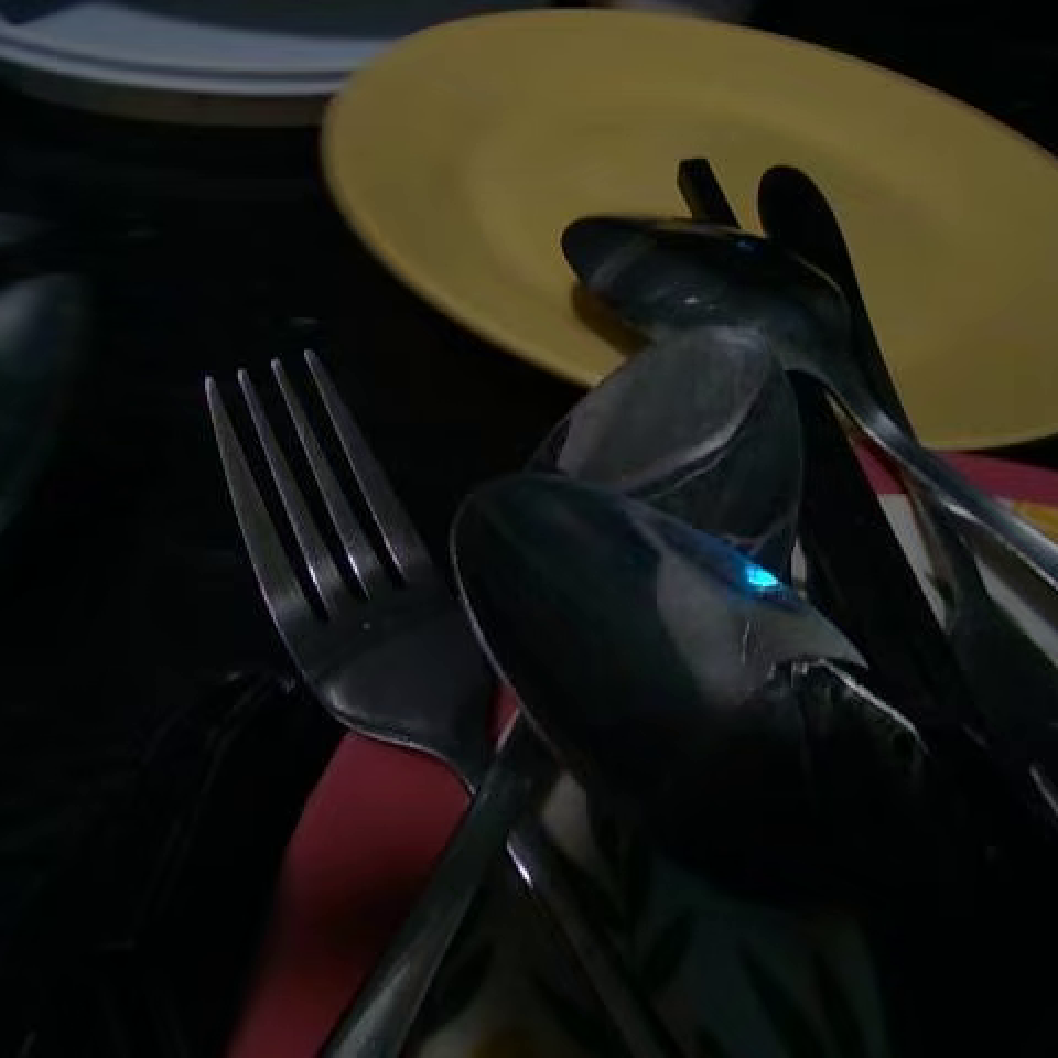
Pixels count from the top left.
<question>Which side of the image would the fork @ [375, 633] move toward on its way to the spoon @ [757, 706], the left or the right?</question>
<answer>right</answer>
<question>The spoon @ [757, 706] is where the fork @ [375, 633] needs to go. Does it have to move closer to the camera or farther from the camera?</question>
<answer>closer</answer>
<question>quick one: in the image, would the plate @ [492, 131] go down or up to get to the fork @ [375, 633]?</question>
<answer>down</answer>
